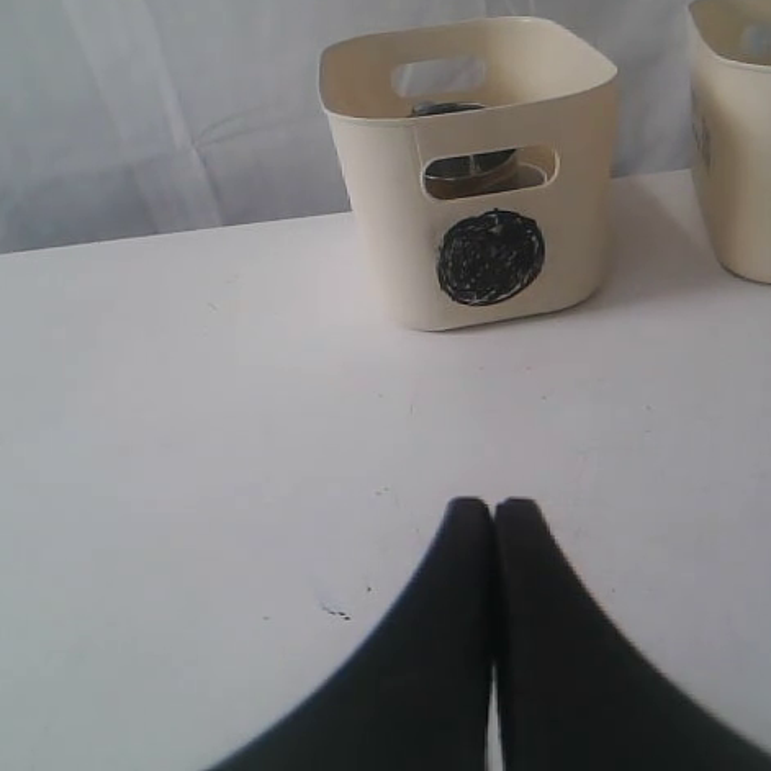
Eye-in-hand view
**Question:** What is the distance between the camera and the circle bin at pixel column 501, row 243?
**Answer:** 48.6 centimeters.

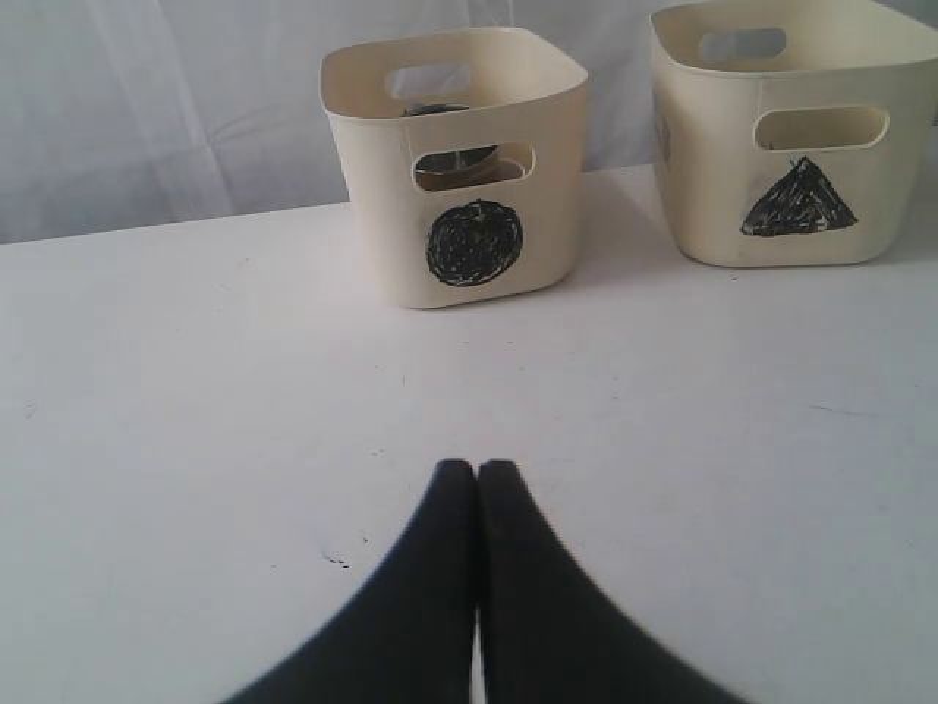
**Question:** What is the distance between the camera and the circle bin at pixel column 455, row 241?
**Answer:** 48.7 centimeters.

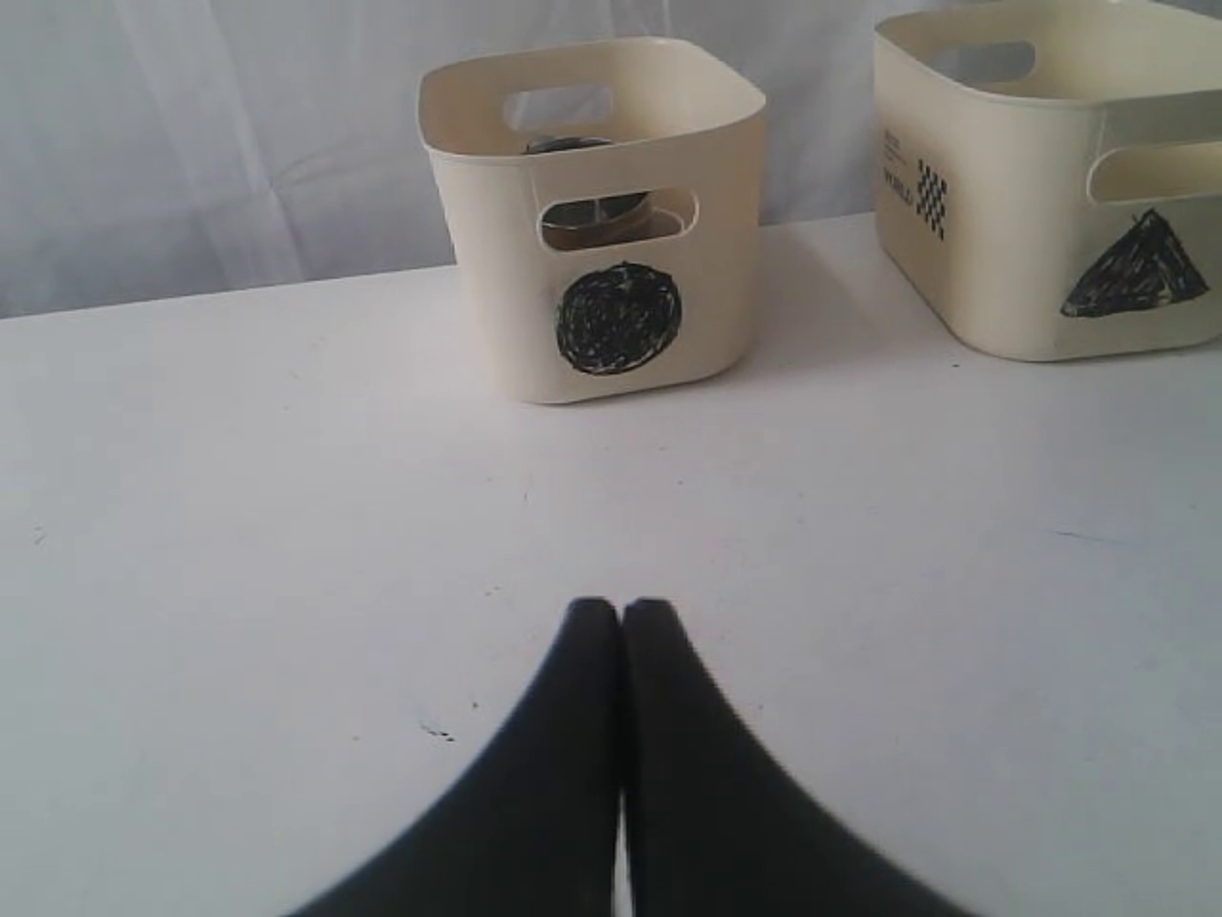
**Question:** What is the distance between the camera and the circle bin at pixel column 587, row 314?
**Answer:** 48.6 centimeters.

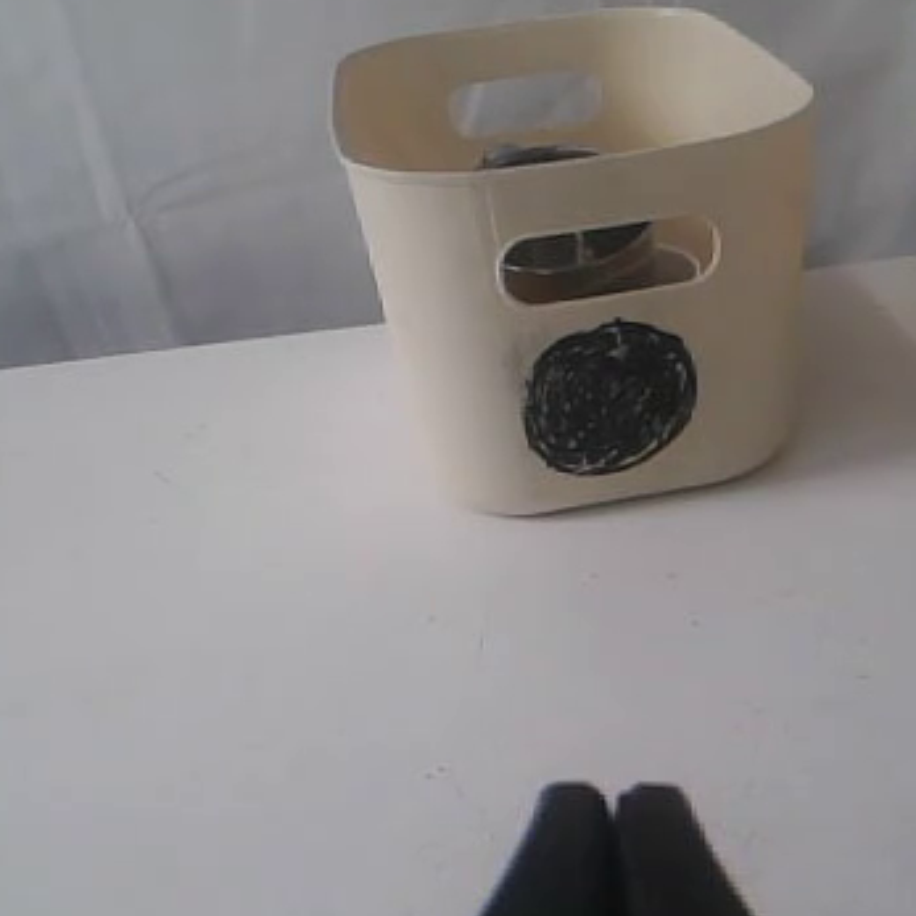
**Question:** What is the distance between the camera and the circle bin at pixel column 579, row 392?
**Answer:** 48.7 centimeters.

